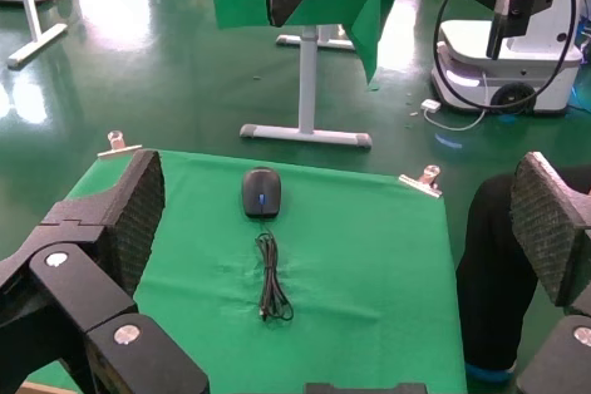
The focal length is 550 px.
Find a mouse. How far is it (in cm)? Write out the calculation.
Pixel: (262, 191)
Endpoints: (261, 168), (261, 217)
Span in pixels = 217 - 168 = 49 px
Actual span ≈ 7.9 cm
Depth = focal length · actual span / span in pixels = 550 · 7.9 / 49 = 88.7 cm
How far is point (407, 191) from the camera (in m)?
0.904
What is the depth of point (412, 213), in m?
0.856
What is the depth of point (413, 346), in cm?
65.6
